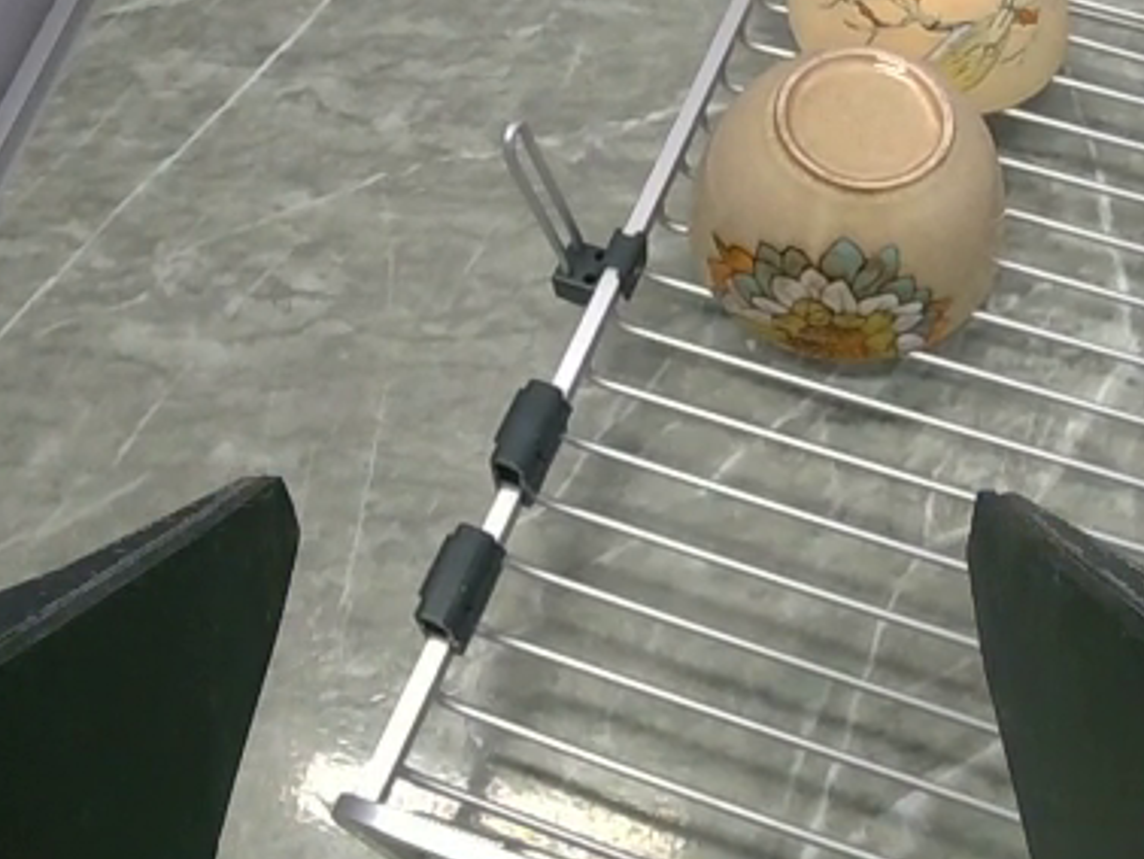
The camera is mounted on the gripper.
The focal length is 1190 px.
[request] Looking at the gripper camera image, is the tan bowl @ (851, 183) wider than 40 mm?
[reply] Yes.
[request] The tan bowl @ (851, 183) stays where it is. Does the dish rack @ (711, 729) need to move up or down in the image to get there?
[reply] Up.
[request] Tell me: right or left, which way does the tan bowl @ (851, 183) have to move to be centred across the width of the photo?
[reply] Left.
